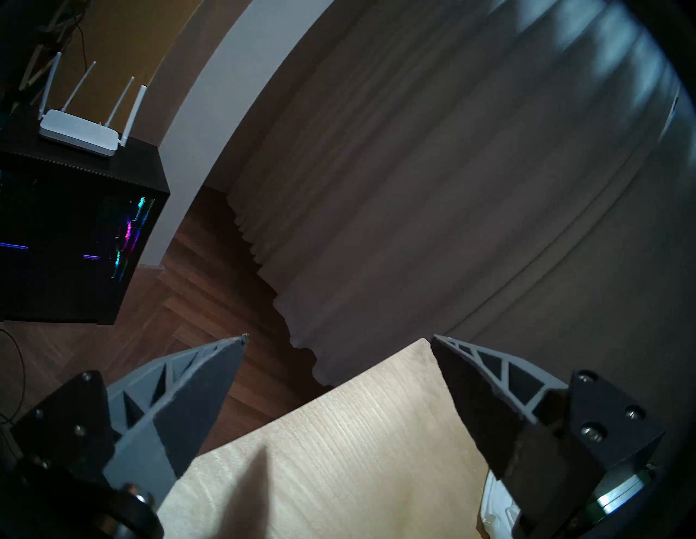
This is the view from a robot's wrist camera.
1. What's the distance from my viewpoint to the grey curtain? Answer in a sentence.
As far as I can tell, the grey curtain is 95.4 centimeters from the camera.
